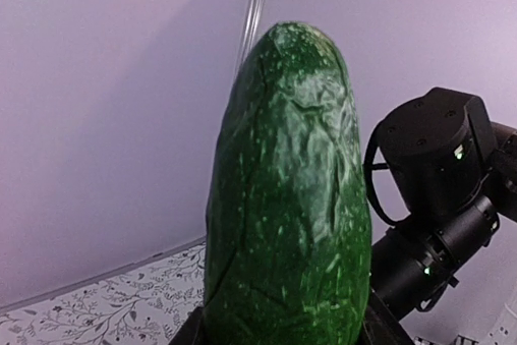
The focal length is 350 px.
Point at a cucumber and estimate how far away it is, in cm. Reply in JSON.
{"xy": [287, 262], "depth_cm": 6.9}
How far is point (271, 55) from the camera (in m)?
0.08
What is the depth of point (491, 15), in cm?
59.5
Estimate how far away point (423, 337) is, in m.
0.71
